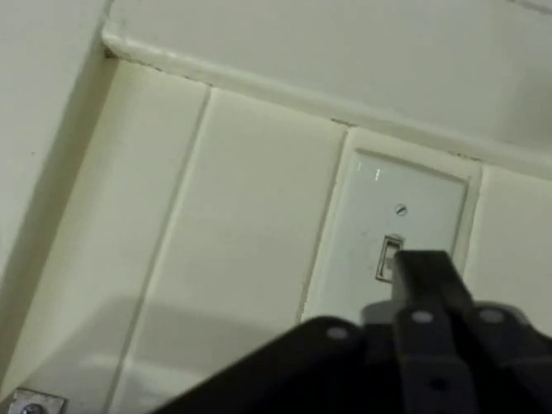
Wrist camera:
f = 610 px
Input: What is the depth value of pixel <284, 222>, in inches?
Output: approximately 13.2 in
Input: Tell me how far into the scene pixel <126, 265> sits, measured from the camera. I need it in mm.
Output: approximately 323 mm
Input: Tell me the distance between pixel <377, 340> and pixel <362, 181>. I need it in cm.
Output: approximately 22.3 cm
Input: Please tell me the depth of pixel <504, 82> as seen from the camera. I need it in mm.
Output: approximately 348 mm
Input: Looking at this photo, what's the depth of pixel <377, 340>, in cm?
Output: approximately 12.6 cm
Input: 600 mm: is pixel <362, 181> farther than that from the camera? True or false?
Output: false
